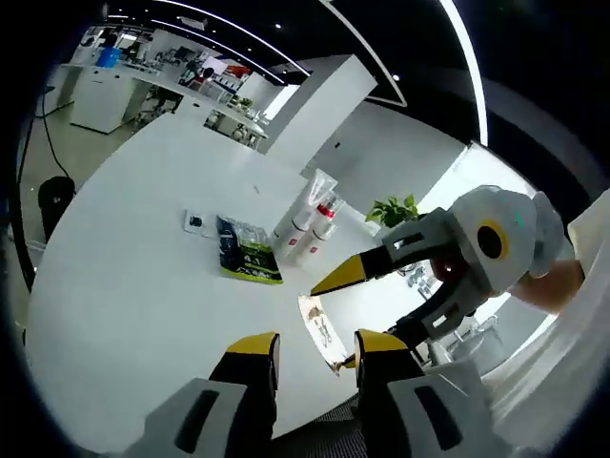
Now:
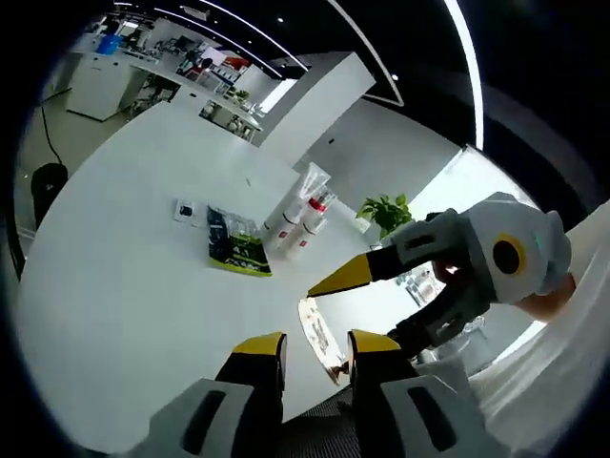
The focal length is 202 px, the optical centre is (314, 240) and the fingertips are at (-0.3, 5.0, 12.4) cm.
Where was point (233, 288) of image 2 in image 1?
[245, 296]
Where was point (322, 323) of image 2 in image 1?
[326, 322]
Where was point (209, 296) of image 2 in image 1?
[221, 304]
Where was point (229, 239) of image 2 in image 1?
[239, 248]
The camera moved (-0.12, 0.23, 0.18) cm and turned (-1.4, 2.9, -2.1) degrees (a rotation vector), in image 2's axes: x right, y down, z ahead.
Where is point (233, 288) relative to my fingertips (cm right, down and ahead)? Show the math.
Match in image 1: (245, 296)
Lens distortion: small
Without the rotation = (245, 296) rotated by (1.4, -2.9, 2.1) degrees = (232, 289)
Shift in x = 232 − 233 = -1 px, too small to triangulate
Depth by eye ≈ 26.4 cm
Right of the camera ≈ -11.4 cm
Down from the camera ≈ 6.8 cm
Offset = (right, down, depth) − fingertips = (-11.4, 6.8, 26.4) − (-0.3, 5.0, 12.4) = (-11.1, 1.8, 14.0) cm
Between the fingers? no
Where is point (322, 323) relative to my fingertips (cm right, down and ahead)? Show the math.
Match in image 1: (326, 322)
Lens distortion: small
Without the rotation = (326, 322) rotated by (1.4, -2.9, 2.1) degrees = (313, 316)
Shift in x = 313 − 322 = -9 px, too small to triangulate
Depth by eye ≈ 14.5 cm
Right of the camera ≈ 0.6 cm
Down from the camera ≈ 6.4 cm
Offset = (right, down, depth) − fingertips = (0.6, 6.4, 14.5) − (-0.3, 5.0, 12.4) = (0.9, 1.4, 2.1) cm
Between the fingers? no
